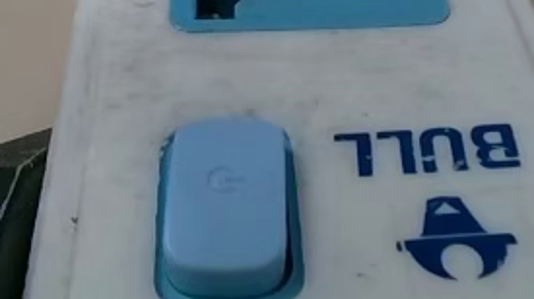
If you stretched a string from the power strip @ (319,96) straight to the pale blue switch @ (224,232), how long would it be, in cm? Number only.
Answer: 2
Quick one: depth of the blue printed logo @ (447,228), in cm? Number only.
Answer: 7
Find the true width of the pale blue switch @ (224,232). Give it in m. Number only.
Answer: 0.01
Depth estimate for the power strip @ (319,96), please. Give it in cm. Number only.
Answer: 8
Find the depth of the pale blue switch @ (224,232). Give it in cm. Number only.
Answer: 6
